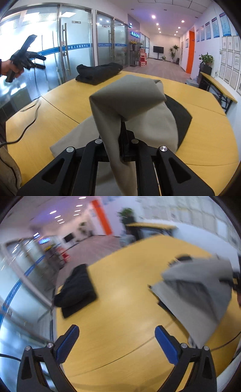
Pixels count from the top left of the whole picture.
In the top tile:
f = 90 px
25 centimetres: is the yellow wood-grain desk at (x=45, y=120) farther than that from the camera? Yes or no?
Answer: Yes.
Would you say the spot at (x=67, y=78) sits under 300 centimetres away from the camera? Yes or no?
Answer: Yes.
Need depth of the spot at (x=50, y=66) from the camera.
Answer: 146 centimetres.
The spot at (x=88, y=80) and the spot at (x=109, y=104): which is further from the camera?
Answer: The spot at (x=88, y=80).
